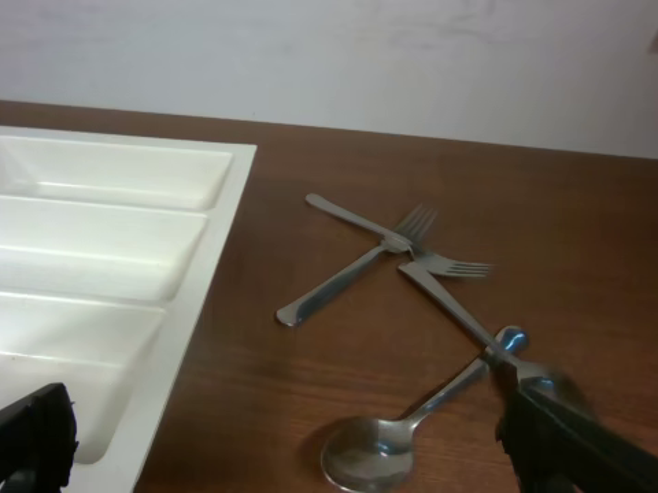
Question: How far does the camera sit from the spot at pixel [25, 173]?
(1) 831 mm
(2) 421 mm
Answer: 2

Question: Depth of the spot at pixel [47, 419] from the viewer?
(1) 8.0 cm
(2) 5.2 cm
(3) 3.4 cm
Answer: 1

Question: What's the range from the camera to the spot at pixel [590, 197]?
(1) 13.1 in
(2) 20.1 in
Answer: 2

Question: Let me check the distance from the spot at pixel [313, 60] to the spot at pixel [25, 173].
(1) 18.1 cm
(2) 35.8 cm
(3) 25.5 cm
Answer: 2

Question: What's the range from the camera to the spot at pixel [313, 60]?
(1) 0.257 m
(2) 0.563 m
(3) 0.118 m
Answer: 2

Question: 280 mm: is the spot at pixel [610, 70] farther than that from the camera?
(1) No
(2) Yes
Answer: 2

